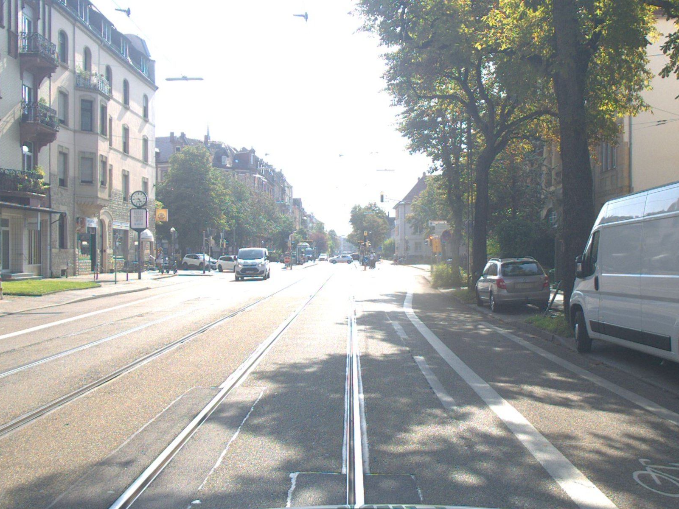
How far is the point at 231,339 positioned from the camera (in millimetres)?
12452

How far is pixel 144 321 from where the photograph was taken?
52.1 ft

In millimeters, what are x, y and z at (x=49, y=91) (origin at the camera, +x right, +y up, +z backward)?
(-16414, 8804, -39188)

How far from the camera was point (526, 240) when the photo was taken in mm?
36691

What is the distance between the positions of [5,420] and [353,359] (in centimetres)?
499

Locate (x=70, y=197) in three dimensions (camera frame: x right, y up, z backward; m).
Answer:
(-16.33, 3.30, -42.02)

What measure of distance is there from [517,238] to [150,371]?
1189 inches

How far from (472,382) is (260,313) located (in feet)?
34.0

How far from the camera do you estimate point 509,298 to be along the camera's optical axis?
19.3 meters

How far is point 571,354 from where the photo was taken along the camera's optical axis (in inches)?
445

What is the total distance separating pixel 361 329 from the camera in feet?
46.6

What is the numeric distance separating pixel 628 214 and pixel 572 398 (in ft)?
10.6

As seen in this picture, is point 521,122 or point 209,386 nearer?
point 209,386

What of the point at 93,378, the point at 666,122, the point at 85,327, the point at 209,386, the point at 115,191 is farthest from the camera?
the point at 115,191

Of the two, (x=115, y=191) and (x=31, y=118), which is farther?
(x=115, y=191)

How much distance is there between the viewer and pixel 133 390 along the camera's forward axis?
7.87m

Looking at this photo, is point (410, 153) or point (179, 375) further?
point (410, 153)

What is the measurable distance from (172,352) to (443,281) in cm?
2581

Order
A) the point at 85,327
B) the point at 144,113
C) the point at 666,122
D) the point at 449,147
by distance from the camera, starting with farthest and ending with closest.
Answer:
1. the point at 144,113
2. the point at 666,122
3. the point at 449,147
4. the point at 85,327

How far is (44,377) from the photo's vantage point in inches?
345

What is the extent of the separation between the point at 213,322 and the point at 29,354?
17.7ft

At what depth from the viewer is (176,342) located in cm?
1222

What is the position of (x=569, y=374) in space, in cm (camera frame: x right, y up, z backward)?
(313, -156, -925)
